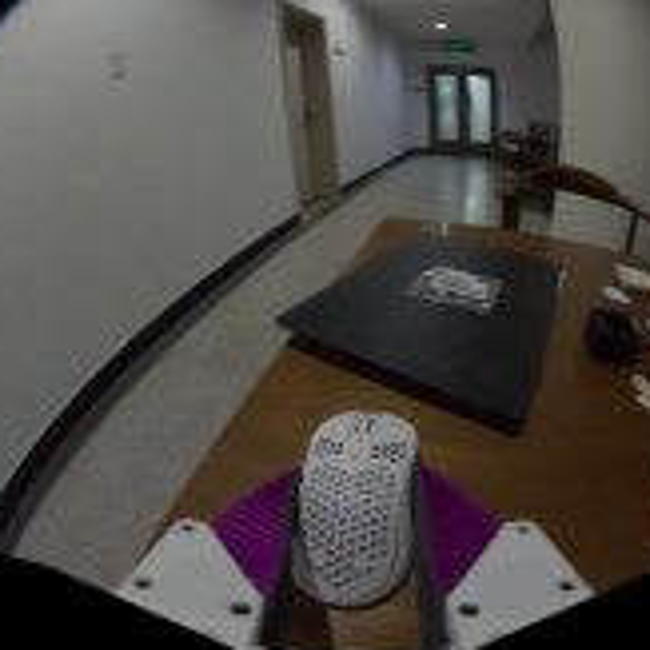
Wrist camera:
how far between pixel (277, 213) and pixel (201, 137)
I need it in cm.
approx 101.4 cm
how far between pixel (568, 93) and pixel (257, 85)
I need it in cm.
approx 196.7 cm
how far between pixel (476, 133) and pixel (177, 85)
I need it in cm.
approx 596.6 cm
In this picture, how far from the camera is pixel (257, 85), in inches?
79.0 in.
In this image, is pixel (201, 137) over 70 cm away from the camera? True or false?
true
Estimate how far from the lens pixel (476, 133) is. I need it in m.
About 5.494 m.
